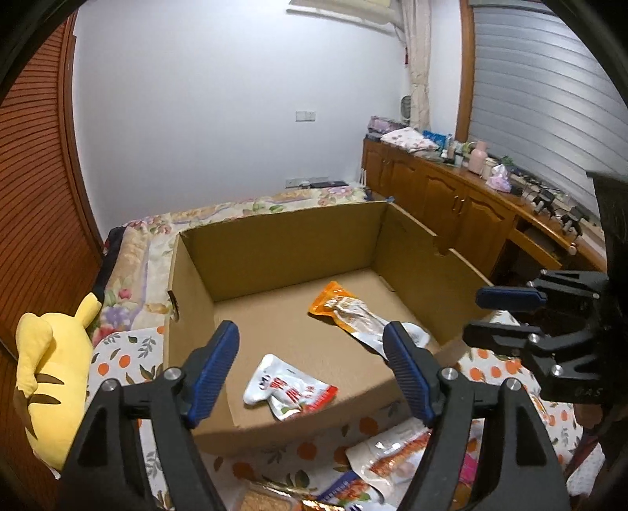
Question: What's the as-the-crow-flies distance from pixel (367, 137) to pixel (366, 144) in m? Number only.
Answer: 0.07

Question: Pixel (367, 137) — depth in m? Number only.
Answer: 2.00

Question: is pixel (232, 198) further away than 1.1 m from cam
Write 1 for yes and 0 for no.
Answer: 1

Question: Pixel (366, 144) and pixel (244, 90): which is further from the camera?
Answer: pixel (366, 144)

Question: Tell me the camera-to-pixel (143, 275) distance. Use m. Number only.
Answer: 0.70

